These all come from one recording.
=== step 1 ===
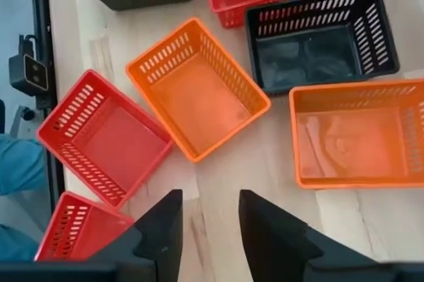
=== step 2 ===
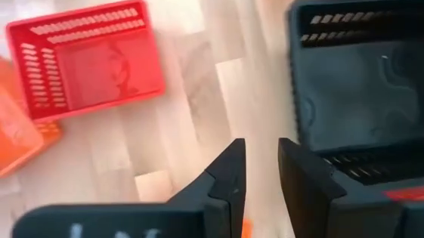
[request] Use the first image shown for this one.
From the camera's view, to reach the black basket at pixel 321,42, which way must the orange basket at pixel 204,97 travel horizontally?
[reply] right
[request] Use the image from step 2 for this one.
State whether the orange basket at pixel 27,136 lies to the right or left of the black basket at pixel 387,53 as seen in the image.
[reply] left
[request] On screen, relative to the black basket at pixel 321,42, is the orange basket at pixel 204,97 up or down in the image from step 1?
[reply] down
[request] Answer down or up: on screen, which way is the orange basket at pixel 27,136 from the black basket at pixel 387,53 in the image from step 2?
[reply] down
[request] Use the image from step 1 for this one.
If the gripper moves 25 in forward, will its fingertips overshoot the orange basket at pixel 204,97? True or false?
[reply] True.
